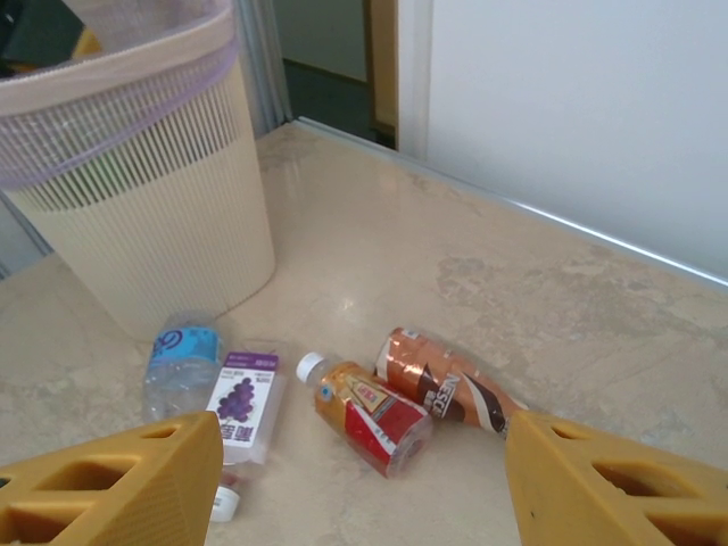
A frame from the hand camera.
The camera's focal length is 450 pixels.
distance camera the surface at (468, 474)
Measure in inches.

15 in

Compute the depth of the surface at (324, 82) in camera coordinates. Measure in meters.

2.97 m

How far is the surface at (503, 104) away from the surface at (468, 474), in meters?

0.52 m

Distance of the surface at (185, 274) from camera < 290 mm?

No

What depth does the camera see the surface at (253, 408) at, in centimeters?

40 cm

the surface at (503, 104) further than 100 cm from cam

No

